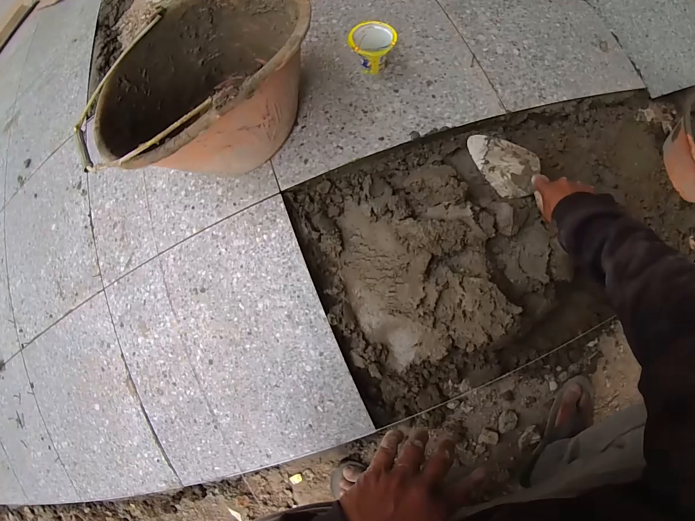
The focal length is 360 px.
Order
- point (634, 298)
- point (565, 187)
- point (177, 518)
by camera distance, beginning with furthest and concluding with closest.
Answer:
point (177, 518) > point (565, 187) > point (634, 298)

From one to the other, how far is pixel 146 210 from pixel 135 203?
1.41 inches

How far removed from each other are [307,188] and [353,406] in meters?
0.351

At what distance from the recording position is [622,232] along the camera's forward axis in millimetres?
287

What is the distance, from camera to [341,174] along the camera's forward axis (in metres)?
0.568

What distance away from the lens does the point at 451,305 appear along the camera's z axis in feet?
1.656

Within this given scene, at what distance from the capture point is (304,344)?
52.3cm

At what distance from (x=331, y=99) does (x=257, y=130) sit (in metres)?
0.171

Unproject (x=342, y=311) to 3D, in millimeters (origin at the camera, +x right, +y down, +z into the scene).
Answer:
(-8, 76, 534)

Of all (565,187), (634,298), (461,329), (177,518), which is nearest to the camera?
(634,298)

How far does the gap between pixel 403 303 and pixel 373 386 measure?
0.147m

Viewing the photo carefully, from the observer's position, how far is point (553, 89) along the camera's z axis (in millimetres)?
524

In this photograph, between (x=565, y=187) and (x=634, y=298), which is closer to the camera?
(x=634, y=298)

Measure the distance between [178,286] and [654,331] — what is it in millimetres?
647

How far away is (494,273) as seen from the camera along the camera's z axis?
1.631 feet

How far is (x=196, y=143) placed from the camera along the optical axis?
391 mm

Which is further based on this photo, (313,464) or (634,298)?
(313,464)

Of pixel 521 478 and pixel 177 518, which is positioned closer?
pixel 521 478

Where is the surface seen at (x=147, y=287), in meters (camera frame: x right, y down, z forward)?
(-0.356, 0.040, 0.558)

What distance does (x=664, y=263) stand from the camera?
23.2 cm

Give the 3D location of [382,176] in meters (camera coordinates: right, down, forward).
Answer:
(0.054, -0.135, 0.562)

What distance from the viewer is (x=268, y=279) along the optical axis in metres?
0.536

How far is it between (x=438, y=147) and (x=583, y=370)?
48.9 cm
